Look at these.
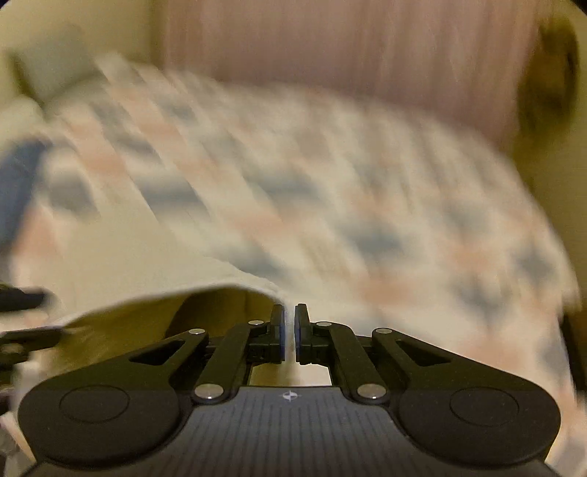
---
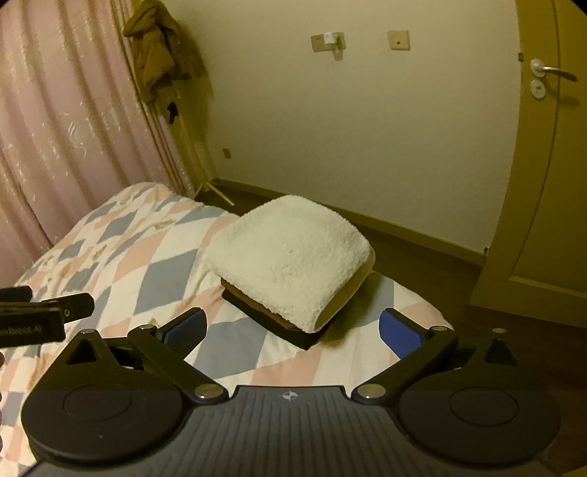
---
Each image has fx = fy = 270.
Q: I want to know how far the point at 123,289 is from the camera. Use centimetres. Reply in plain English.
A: 61.7 centimeters from the camera.
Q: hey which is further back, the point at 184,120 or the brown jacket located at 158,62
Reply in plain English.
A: That's the point at 184,120.
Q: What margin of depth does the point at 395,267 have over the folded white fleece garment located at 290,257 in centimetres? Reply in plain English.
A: The point at 395,267 is farther by 90.3 centimeters.
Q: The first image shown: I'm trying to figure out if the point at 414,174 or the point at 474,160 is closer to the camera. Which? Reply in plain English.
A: Going with the point at 414,174.
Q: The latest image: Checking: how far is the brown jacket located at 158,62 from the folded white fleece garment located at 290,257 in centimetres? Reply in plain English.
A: That's roughly 158.7 centimeters.
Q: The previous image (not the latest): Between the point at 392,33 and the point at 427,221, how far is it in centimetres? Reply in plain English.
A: Just about 141.5 centimeters.
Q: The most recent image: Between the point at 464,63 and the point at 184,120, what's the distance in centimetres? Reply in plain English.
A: Approximately 182.5 centimeters.
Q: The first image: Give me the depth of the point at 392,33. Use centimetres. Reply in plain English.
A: Depth: 121.2 centimeters.
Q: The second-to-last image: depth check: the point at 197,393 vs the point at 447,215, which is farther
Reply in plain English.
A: I think the point at 447,215.
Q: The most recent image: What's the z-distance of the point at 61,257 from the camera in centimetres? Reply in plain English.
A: That's 87.7 centimeters.
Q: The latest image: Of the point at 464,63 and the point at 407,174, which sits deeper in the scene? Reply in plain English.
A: I think the point at 407,174.
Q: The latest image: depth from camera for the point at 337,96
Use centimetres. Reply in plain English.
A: I'd estimate 120.1 centimeters.
